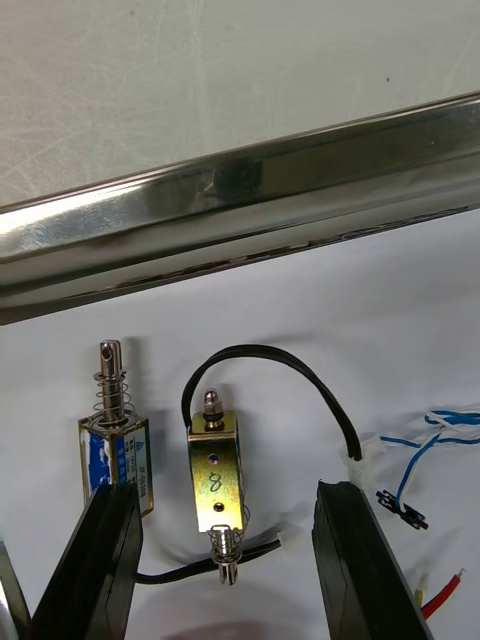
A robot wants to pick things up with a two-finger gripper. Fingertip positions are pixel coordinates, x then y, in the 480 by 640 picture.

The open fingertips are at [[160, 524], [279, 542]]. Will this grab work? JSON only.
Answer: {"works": true}

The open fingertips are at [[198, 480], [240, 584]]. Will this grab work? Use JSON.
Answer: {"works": false, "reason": "finger_hits_object"}

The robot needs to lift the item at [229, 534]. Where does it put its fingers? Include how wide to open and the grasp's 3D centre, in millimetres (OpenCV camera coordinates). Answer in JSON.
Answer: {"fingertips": [[161, 493], [280, 482]], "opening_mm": 37, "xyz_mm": [-3, 55, 120]}

